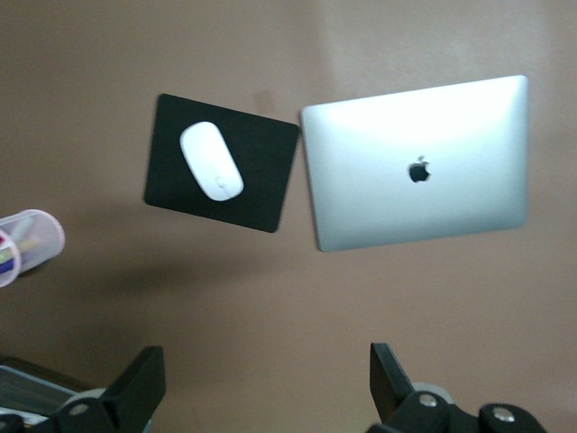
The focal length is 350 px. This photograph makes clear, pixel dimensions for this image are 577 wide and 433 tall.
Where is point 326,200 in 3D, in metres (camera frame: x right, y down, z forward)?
(0.051, -0.029, 0.506)

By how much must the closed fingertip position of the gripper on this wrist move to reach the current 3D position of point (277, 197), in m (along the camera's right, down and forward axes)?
(-0.010, -0.096, 0.350)

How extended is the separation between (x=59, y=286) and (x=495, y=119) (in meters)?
0.70

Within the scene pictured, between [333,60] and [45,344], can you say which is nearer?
[333,60]

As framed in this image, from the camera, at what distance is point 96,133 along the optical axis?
1.641 feet

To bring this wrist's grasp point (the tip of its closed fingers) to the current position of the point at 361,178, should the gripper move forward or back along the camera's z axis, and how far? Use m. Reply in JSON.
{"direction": "forward", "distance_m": 0.332}

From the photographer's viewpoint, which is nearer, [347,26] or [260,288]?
[347,26]

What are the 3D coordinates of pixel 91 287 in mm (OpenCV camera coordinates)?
(-323, 108, 561)

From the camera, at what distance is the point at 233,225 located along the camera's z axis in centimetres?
52.7

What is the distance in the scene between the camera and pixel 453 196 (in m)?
0.50

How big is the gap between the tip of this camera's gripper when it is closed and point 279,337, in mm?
428

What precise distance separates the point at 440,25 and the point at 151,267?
53.7cm

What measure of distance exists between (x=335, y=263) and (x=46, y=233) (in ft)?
1.44

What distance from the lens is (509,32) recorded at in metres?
0.45

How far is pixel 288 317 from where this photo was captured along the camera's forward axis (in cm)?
56.2

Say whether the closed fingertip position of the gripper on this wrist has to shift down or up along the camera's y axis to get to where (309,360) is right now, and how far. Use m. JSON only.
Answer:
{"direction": "down", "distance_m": 0.171}

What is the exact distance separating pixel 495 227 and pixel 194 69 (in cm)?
48.4

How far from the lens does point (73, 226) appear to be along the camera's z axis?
0.54 m

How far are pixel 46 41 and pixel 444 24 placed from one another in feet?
1.75

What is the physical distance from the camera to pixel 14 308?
1.888 feet

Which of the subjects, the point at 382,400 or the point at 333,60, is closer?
the point at 382,400

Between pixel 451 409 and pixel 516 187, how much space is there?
488mm

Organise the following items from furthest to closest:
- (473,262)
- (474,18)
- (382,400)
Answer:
(473,262), (474,18), (382,400)

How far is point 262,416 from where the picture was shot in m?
0.61

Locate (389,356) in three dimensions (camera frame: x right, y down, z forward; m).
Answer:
(0.038, 0.052, 0.134)

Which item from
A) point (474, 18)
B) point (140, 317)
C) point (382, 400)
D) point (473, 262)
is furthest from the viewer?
point (140, 317)

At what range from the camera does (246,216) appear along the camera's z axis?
1.714ft
